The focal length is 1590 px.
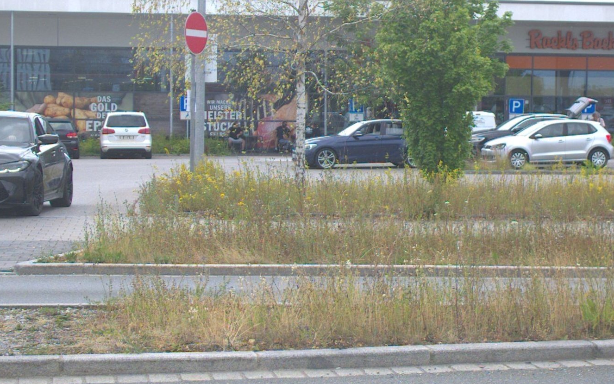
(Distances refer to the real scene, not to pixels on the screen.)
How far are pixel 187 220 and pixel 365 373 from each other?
842 centimetres

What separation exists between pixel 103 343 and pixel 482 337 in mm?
2327

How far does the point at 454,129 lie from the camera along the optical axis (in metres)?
29.3

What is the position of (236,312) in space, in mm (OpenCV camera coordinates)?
(-459, 783, 10388)

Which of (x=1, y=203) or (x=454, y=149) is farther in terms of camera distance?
(x=454, y=149)

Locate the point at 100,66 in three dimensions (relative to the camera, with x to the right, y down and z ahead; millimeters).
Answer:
(-8910, -5399, 68294)

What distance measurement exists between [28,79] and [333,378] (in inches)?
2374

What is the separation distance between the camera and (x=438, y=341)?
31.7 feet

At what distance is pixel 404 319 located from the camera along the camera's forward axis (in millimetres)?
9858

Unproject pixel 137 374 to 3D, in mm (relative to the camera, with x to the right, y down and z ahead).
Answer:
(-947, 1013, 8852)

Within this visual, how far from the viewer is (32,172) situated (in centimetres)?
2089

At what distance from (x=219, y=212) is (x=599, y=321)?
312 inches

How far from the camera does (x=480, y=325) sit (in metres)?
9.92

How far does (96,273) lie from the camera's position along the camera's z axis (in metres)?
15.2

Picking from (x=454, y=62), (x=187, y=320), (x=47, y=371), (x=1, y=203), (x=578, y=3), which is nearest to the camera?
(x=47, y=371)

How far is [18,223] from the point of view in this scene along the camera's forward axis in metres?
20.1

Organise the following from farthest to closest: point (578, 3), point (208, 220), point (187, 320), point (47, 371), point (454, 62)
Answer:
point (578, 3)
point (454, 62)
point (208, 220)
point (187, 320)
point (47, 371)

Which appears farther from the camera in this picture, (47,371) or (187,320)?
(187,320)

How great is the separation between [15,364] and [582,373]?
328cm

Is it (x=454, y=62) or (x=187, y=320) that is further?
(x=454, y=62)

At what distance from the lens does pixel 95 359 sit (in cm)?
907

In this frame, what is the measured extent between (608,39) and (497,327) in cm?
6325

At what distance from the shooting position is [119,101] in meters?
68.5
